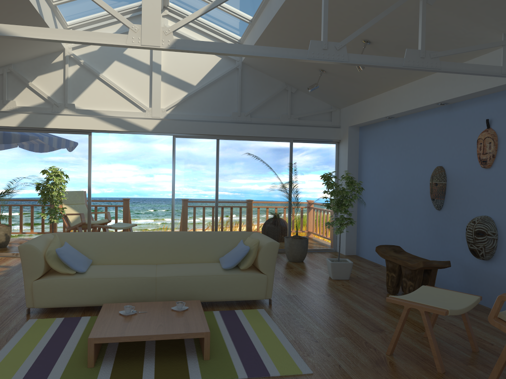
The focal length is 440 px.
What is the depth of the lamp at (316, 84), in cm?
641.2
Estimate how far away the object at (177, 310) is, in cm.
352.8
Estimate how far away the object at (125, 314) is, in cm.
339.3
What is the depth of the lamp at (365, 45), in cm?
504.5
